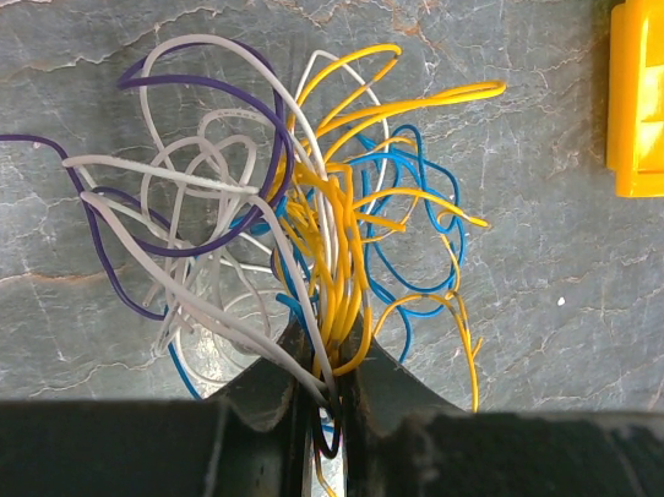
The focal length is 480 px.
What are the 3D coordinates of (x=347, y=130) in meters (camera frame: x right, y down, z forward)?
(0.007, -0.052, 0.214)

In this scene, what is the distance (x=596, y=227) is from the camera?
1.101 feet

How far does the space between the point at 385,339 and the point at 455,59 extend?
0.491 feet

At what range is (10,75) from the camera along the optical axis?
15.6cm

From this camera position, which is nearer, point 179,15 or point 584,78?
point 179,15

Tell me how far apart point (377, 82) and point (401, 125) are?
0.02 m

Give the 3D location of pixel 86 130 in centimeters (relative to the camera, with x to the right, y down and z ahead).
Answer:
(-8.7, -4.2, 17.0)

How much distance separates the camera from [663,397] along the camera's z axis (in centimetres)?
45.1

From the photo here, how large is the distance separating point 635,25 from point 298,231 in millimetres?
251

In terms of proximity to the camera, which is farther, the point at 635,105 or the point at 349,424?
the point at 635,105

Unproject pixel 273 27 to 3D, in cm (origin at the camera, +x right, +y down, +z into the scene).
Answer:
(-2.4, -8.9, 19.5)

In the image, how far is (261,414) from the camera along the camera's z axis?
7.1 cm

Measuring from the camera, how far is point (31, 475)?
30 millimetres

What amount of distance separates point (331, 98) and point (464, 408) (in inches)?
6.65

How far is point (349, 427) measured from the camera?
0.296 ft

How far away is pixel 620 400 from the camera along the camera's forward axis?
409 mm

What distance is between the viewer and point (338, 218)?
0.375 ft

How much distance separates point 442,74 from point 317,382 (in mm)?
193

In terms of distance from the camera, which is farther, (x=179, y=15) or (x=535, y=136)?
(x=535, y=136)

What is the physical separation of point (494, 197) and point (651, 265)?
20.2 cm

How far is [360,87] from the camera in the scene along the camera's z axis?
21.9cm

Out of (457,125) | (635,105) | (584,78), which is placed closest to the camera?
(457,125)

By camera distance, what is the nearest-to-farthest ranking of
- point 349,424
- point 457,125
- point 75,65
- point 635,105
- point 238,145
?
point 349,424, point 75,65, point 238,145, point 457,125, point 635,105
